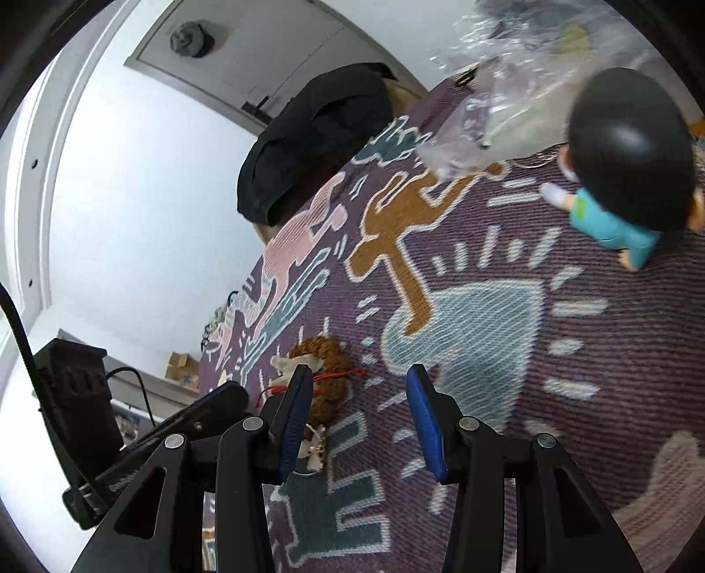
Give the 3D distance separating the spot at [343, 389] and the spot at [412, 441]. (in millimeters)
72 millimeters

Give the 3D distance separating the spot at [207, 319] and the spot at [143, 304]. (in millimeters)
613 millimeters

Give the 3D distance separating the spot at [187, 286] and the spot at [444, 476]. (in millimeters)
2186 millimeters

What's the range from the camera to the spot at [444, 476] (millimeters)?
62 millimeters

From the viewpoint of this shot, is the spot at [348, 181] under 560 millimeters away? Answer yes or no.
yes

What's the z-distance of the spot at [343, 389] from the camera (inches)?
7.8 inches

